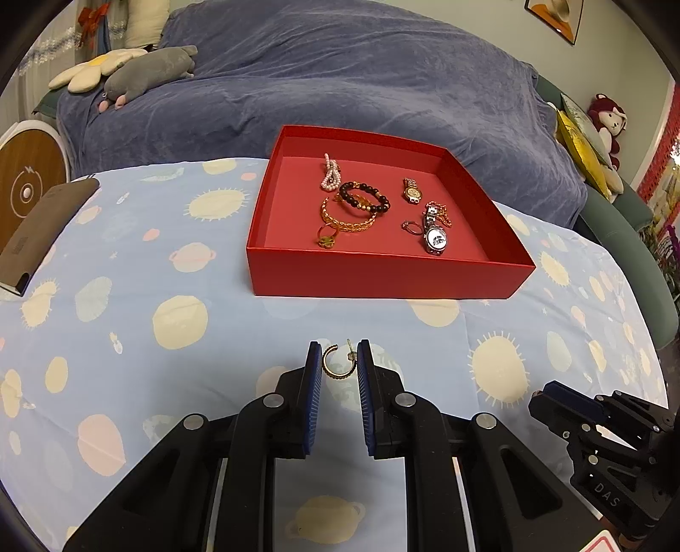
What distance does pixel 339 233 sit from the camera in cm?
24.8

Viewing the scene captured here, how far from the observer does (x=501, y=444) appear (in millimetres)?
53

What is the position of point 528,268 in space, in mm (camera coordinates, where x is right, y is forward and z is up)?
(166, 192, 15)

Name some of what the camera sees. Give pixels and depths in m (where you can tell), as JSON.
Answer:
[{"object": "blue-covered sofa", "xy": [340, 85], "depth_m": 0.691}, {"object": "red box", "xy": [383, 276], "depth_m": 0.184}, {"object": "gold hoop earring", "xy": [336, 361]}, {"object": "grey-brown case", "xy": [38, 229]}]

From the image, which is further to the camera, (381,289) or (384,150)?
(384,150)

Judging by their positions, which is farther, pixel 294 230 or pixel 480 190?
pixel 480 190

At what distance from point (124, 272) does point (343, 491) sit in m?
0.242

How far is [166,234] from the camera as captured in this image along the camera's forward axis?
0.697ft

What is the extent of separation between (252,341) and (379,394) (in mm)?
113

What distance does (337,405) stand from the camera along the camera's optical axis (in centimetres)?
15.1

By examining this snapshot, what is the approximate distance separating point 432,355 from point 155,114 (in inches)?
36.91

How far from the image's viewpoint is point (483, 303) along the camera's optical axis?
8.77 inches

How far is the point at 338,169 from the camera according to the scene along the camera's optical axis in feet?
1.053

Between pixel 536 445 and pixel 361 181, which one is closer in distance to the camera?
pixel 536 445

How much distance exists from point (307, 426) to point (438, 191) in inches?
13.89

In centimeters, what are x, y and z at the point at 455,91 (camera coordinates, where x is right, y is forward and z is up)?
(49.8, 83.7, 84.6)

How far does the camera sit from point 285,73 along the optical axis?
2.483ft

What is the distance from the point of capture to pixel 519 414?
0.158 metres
